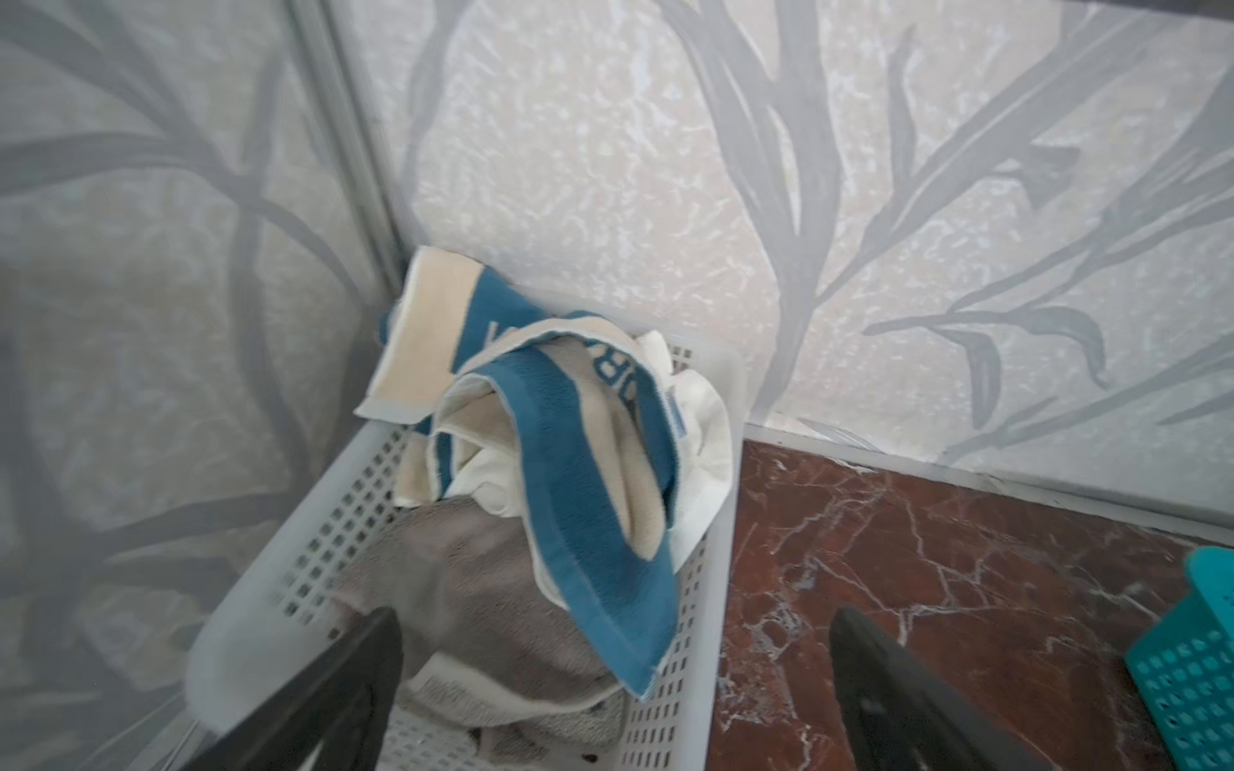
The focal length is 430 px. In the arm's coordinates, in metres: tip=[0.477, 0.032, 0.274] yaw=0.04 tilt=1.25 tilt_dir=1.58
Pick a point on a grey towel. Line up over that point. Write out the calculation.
Grey towel: pixel (480, 586)
Spot straight below the gripper: below the picture
Offset right in the picture ≈ -0.073 m
Offset up in the picture ≈ 0.086 m
Picture right, in the arm's axes = (cos(yaw), sin(yaw)) = (cos(0.04), sin(0.04)) = (0.999, 0.040)
Picture up, in the arm's axes = (-sin(yaw), cos(yaw)) = (-0.040, 0.999)
Move = offset right · picture right + offset up · picture up = -0.073 · (0.999, 0.040) + 0.086 · (-0.040, 0.999) = (-0.076, 0.083) m
Goal = tip + move = (0.477, 0.032) + (-0.076, 0.083) = (0.401, 0.115) m
Length of the move = √((-0.076)² + 0.083²) = 0.113 m
Lined up to begin with (within 0.02 m)? 0.113 ≥ 0.02, so no
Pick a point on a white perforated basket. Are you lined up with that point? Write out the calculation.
White perforated basket: pixel (698, 602)
Spot straight below the gripper: below the picture
Offset right in the picture ≈ 0.065 m
Offset up in the picture ≈ 0.062 m
Picture right, in the arm's axes = (cos(yaw), sin(yaw)) = (cos(0.04), sin(0.04)) = (0.999, 0.040)
Picture up, in the arm's axes = (-sin(yaw), cos(yaw)) = (-0.040, 0.999)
Move = offset right · picture right + offset up · picture up = 0.065 · (0.999, 0.040) + 0.062 · (-0.040, 0.999) = (0.062, 0.065) m
Goal = tip + move = (0.477, 0.032) + (0.062, 0.065) = (0.539, 0.097) m
Length of the move = √(0.062² + 0.065²) = 0.090 m
Lined up (within 0.02 m)? 0.090 ≥ 0.02, so no
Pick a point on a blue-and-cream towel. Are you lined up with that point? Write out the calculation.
Blue-and-cream towel: pixel (580, 480)
Spot straight below the gripper: below the picture
Offset right in the picture ≈ -0.008 m
Offset up in the picture ≈ 0.120 m
Picture right, in the arm's axes = (cos(yaw), sin(yaw)) = (cos(0.04), sin(0.04)) = (0.999, 0.040)
Picture up, in the arm's axes = (-sin(yaw), cos(yaw)) = (-0.040, 0.999)
Move = offset right · picture right + offset up · picture up = -0.008 · (0.999, 0.040) + 0.120 · (-0.040, 0.999) = (-0.013, 0.120) m
Goal = tip + move = (0.477, 0.032) + (-0.013, 0.120) = (0.464, 0.152) m
Length of the move = √((-0.013)² + 0.120²) = 0.121 m
Lined up (within 0.02 m)? 0.121 ≥ 0.02, so no
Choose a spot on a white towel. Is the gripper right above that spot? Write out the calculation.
White towel: pixel (705, 460)
Spot straight below the gripper: below the picture
Offset right in the picture ≈ 0.079 m
Offset up in the picture ≈ 0.148 m
Picture right, in the arm's axes = (cos(yaw), sin(yaw)) = (cos(0.04), sin(0.04)) = (0.999, 0.040)
Picture up, in the arm's axes = (-sin(yaw), cos(yaw)) = (-0.040, 0.999)
Move = offset right · picture right + offset up · picture up = 0.079 · (0.999, 0.040) + 0.148 · (-0.040, 0.999) = (0.073, 0.151) m
Goal = tip + move = (0.477, 0.032) + (0.073, 0.151) = (0.550, 0.183) m
Length of the move = √(0.073² + 0.151²) = 0.168 m
Lined up (within 0.02 m)? 0.168 ≥ 0.02, so no
